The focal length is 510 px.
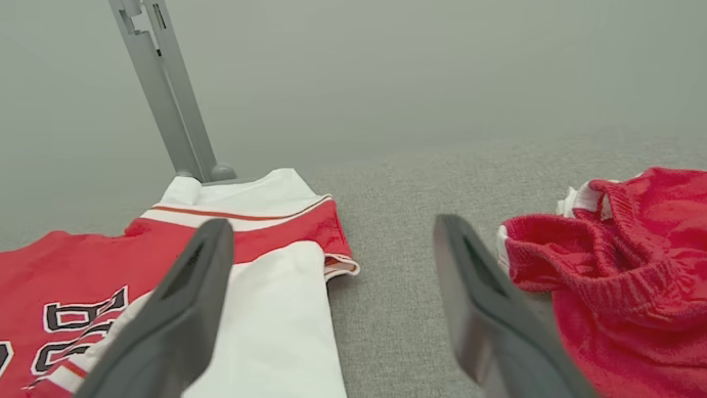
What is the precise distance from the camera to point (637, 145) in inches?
17.06

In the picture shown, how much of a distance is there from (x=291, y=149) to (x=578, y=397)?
0.773 meters

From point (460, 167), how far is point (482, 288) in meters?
0.355

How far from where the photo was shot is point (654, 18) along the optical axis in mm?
740

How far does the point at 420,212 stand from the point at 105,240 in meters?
0.244

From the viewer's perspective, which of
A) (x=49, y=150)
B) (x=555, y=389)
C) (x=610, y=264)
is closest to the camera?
(x=555, y=389)

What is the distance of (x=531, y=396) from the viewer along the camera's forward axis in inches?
2.80

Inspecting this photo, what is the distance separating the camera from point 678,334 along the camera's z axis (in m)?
0.218

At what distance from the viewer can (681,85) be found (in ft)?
2.607

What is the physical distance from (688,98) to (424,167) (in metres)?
0.596

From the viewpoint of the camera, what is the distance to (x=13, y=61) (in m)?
0.729

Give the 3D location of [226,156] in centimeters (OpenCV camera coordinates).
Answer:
(-21.3, -7.3, 83.0)

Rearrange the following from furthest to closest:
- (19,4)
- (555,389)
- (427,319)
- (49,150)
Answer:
1. (49,150)
2. (19,4)
3. (427,319)
4. (555,389)

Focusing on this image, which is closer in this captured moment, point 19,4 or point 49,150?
point 19,4

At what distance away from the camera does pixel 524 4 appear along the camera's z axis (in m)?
0.720

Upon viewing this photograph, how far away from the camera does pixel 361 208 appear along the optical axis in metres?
0.391

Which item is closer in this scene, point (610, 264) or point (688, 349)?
point (688, 349)

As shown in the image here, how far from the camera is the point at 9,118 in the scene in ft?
2.537

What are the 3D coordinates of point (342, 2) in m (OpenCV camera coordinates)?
(-0.016, -0.279, 0.707)

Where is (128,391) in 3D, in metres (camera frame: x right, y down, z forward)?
(-0.032, 0.027, 0.069)

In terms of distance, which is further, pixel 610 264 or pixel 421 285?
pixel 421 285

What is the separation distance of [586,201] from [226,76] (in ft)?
1.947

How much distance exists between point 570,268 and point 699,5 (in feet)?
2.328
